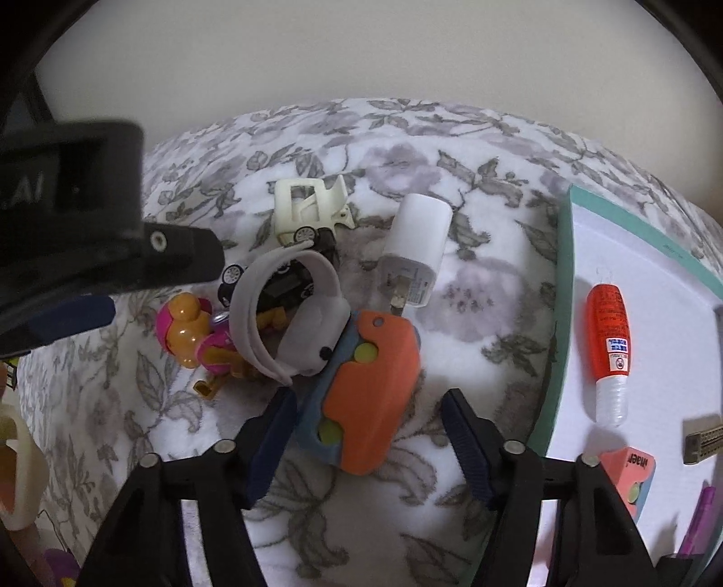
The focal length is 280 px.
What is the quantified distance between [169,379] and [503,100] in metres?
0.449

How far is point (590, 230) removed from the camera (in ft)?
0.485

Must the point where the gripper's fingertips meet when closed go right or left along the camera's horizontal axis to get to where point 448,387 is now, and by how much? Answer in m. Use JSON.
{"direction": "right", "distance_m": 0.038}

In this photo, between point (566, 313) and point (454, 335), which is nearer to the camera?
point (566, 313)

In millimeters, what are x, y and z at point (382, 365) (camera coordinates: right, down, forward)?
(7, 19, 113)

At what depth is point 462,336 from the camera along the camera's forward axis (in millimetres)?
136

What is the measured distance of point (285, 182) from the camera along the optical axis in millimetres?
166

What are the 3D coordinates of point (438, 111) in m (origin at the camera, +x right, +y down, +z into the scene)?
(0.086, -0.245, 0.255)

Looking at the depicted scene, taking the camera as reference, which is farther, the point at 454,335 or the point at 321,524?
the point at 454,335

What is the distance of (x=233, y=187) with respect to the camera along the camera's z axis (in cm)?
23.4

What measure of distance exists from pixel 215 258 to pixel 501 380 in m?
0.134

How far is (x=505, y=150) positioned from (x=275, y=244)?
0.724 feet

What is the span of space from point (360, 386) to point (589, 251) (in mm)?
174

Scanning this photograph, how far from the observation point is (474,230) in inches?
6.47

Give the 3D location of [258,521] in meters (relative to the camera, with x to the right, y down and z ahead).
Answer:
(-0.054, 0.102, 0.105)

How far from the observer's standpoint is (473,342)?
0.437ft

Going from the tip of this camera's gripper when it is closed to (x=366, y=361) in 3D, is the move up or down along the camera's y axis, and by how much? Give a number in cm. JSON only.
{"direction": "up", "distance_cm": 1.8}

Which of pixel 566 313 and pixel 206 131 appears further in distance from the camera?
pixel 206 131

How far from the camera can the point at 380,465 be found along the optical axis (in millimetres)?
113

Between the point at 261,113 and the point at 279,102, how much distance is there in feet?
0.119

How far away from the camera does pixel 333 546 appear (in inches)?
3.80

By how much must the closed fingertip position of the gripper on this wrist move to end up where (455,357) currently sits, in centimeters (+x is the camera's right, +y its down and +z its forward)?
(4.3, -1.7, 0.2)

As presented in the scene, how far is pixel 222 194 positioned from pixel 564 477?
320 mm

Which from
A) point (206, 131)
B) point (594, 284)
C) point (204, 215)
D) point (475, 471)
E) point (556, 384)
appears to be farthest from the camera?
point (206, 131)

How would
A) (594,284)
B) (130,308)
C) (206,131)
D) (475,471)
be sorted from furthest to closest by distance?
(206,131), (130,308), (594,284), (475,471)

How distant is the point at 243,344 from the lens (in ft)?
0.330

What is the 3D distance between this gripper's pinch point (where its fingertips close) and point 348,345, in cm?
2.7
